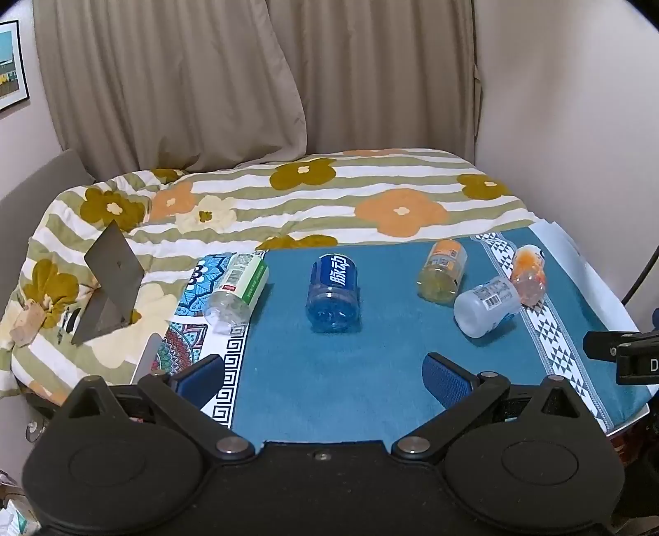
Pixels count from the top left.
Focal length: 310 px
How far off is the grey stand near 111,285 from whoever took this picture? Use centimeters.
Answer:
64.0
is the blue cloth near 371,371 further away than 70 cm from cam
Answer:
No
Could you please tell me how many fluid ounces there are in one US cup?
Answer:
8 US fluid ounces
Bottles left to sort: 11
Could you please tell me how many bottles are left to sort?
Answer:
There are 11 bottles left to sort.
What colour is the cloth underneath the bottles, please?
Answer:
Teal blue
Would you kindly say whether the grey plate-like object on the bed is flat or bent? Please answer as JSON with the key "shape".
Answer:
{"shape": "bent"}
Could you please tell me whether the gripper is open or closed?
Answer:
The gripper is open.
